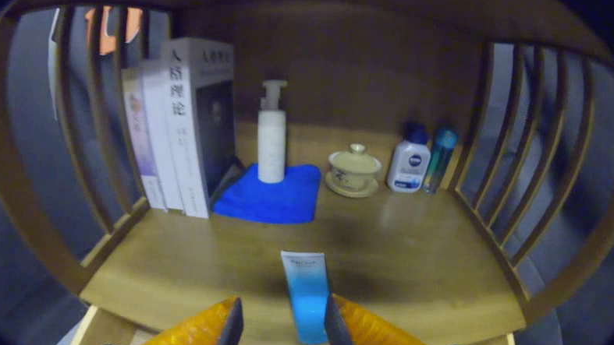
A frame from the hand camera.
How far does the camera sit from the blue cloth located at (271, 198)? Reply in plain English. That's 33.9 centimeters.
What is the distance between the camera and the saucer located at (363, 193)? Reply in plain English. Maybe 37.8 centimeters.
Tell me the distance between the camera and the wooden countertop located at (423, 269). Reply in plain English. Roughly 25.1 centimeters.
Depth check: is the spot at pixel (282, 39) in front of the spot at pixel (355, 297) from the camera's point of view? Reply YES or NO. NO
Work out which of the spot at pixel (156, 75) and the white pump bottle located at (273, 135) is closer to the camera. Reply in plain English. The spot at pixel (156, 75), it seems.
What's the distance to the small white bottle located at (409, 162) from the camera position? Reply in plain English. It's 38.8 centimeters away.
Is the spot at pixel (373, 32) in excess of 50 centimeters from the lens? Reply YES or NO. NO
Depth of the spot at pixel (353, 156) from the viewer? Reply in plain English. Estimated at 37.9 centimeters.
